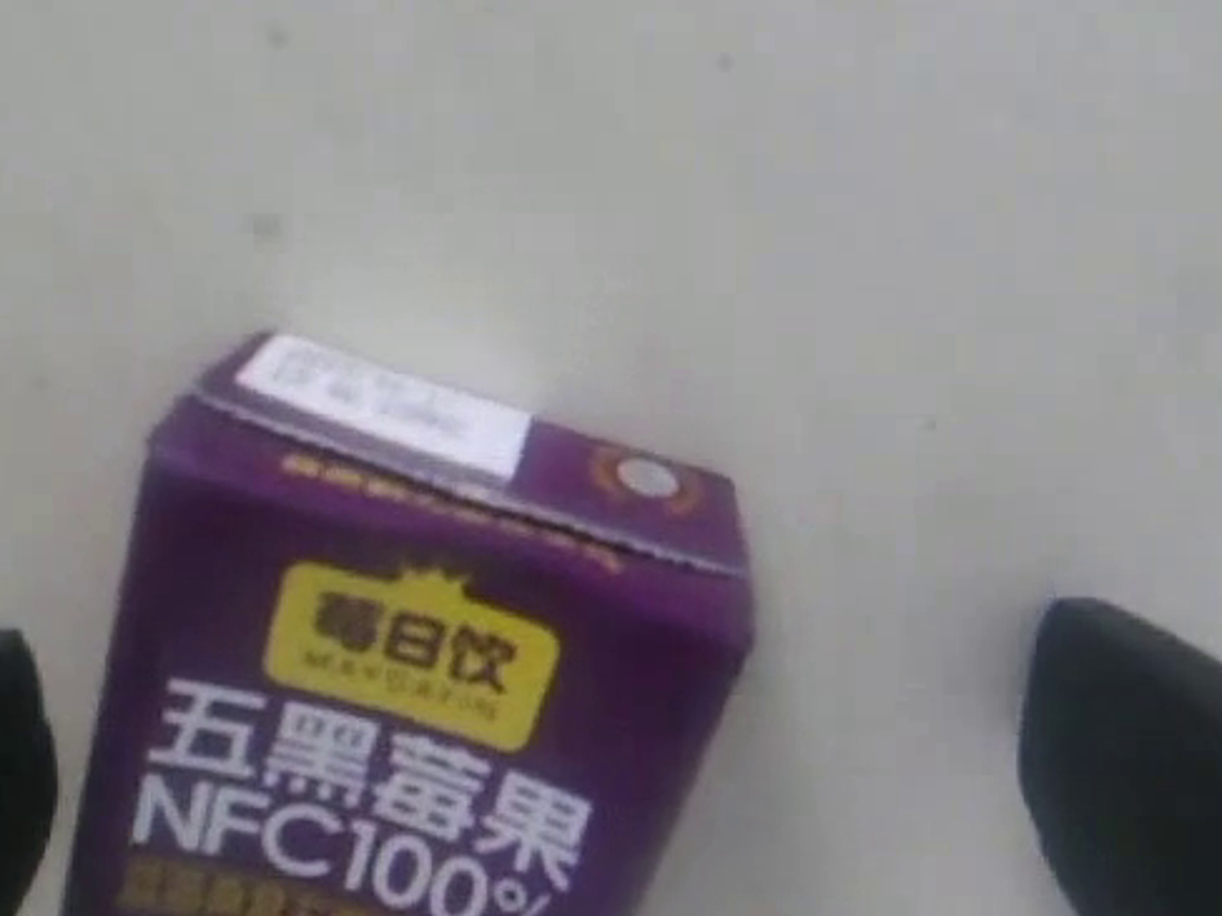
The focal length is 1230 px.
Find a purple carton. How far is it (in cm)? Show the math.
Pixel: (430, 646)
Edges: (102, 724), (669, 831)
Size in the image = √((669 - 102)² + (831 - 724)²) = 577 px
Physical size ≈ 5.2 cm
Depth = focal length × physical size / size in the image = 1230 × 5.2 / 577 = 11.1 cm
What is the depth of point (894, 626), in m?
0.136
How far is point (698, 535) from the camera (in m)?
0.110
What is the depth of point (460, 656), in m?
0.105
